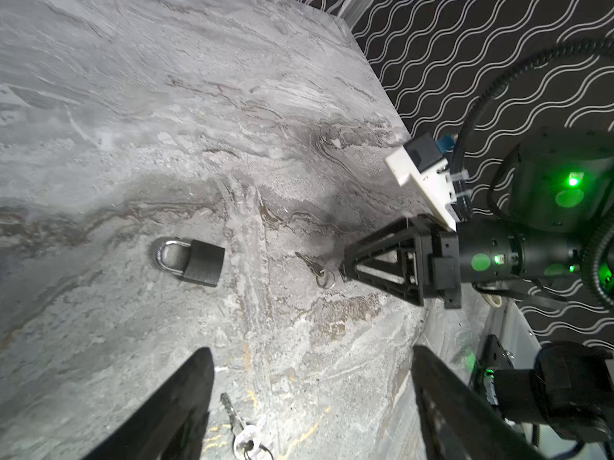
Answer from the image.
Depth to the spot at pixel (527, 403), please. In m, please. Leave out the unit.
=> 0.353
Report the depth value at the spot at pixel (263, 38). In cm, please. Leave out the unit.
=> 39.3
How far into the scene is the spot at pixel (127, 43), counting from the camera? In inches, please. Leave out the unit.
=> 10.0
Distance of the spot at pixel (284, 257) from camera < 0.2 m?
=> No
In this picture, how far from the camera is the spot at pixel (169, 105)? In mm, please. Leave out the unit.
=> 259
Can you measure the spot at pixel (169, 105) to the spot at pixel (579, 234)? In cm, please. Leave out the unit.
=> 38.5
